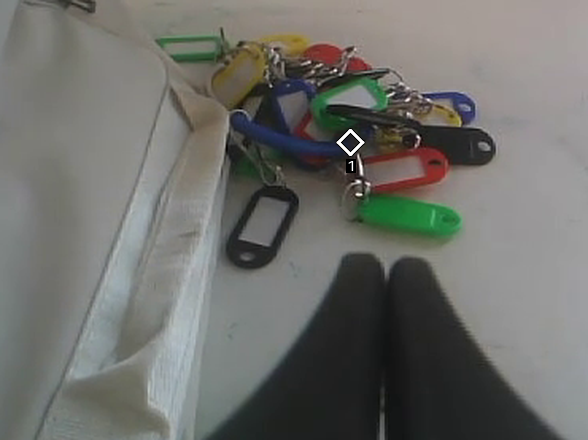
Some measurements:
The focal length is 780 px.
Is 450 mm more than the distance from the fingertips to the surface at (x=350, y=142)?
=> Yep
